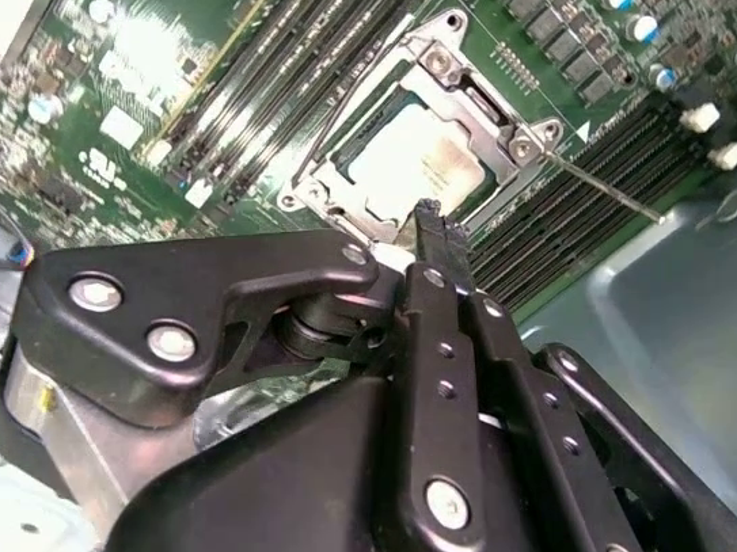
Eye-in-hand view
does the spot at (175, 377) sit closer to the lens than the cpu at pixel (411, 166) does yep
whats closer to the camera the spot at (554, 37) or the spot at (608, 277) the spot at (554, 37)
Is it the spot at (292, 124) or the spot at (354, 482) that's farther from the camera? the spot at (292, 124)
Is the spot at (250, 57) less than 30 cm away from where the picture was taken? yep
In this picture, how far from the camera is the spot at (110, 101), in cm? 20.8 cm
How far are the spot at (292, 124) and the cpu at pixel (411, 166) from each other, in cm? 4.8 cm
